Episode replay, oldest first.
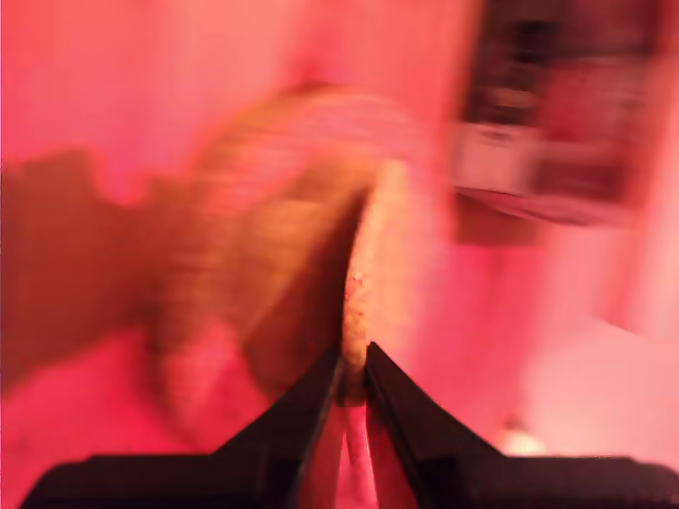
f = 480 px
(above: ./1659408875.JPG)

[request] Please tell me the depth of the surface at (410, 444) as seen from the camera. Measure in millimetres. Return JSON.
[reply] {"answer_mm": 82}
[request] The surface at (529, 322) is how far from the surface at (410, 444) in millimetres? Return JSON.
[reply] {"answer_mm": 581}
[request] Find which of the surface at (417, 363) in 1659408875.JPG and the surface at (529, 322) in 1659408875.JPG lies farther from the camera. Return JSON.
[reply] {"answer": "surface at (529, 322) in 1659408875.JPG"}
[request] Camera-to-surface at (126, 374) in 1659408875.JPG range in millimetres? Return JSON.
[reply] {"answer_mm": 180}
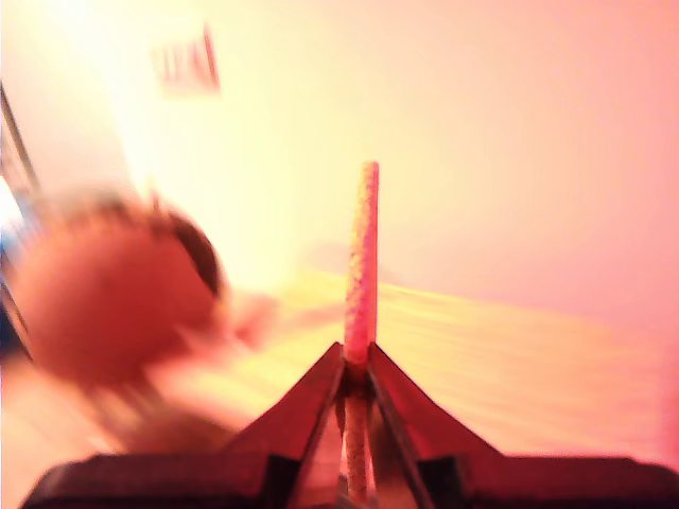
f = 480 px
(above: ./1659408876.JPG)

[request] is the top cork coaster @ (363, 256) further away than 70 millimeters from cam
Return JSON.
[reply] {"answer": true}
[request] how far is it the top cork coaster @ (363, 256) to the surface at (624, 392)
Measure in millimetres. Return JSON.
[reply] {"answer_mm": 388}
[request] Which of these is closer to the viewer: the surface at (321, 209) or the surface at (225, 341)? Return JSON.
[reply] {"answer": "surface at (225, 341)"}
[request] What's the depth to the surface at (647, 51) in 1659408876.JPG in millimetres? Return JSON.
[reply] {"answer_mm": 510}
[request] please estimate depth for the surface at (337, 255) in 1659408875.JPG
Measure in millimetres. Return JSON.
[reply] {"answer_mm": 181}
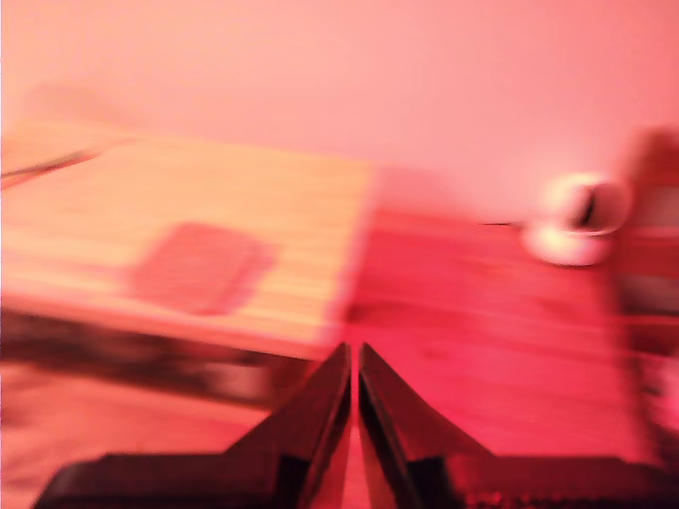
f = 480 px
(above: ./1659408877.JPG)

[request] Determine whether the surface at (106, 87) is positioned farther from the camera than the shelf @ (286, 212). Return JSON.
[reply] {"answer": true}
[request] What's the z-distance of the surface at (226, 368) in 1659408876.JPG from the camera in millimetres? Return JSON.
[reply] {"answer_mm": 552}
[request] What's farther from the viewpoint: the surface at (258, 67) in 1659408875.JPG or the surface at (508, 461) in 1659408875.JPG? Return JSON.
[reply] {"answer": "surface at (258, 67) in 1659408875.JPG"}
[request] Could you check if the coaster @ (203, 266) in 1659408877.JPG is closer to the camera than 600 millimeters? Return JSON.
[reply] {"answer": true}
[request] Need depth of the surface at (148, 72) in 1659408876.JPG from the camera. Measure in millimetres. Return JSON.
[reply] {"answer_mm": 869}
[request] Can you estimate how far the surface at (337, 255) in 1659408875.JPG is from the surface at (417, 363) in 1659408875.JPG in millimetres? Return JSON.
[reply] {"answer_mm": 229}
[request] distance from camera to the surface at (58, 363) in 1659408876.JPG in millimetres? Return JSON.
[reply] {"answer_mm": 549}
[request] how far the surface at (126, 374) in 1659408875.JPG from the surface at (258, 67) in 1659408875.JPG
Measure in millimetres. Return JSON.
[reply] {"answer_mm": 133}
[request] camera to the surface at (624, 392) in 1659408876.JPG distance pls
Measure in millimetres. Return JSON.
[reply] {"answer_mm": 427}
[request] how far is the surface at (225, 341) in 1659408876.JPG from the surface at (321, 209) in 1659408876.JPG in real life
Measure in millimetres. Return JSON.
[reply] {"answer_mm": 293}
